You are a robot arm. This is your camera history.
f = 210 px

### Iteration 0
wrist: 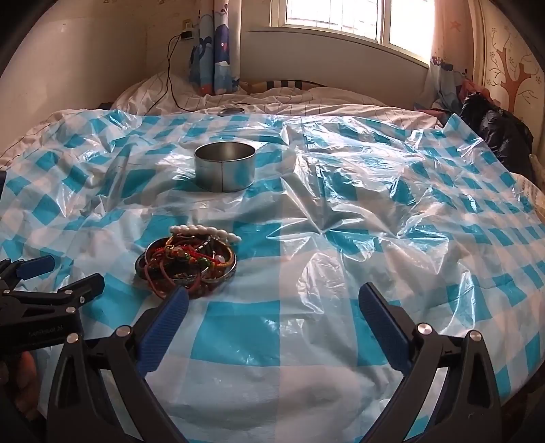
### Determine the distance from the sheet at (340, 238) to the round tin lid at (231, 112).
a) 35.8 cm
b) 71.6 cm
b

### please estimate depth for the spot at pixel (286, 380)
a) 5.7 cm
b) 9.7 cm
b

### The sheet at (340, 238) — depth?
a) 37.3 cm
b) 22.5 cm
b


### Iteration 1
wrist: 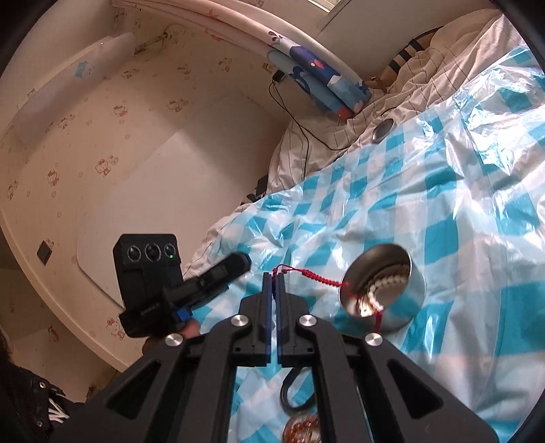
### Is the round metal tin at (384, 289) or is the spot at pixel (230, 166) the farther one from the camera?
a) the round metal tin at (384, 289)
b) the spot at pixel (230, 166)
b

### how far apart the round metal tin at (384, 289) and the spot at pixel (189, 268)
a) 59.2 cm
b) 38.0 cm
a

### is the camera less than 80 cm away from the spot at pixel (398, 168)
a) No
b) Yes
b

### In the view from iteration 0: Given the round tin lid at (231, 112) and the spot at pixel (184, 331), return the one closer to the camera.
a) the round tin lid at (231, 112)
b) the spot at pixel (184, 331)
b

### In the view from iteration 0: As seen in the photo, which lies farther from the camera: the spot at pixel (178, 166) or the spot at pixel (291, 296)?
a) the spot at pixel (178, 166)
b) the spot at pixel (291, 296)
a

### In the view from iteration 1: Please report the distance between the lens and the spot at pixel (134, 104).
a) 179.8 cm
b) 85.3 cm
b

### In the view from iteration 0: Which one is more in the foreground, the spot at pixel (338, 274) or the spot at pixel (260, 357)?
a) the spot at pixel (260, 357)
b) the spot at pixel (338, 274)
a

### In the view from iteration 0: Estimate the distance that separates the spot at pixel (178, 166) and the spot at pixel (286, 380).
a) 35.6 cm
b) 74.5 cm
a

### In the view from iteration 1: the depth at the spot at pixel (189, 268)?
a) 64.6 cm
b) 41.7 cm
a

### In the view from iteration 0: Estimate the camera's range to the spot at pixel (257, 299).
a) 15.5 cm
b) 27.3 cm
a

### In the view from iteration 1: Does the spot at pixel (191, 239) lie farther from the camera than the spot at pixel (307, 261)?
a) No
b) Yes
b

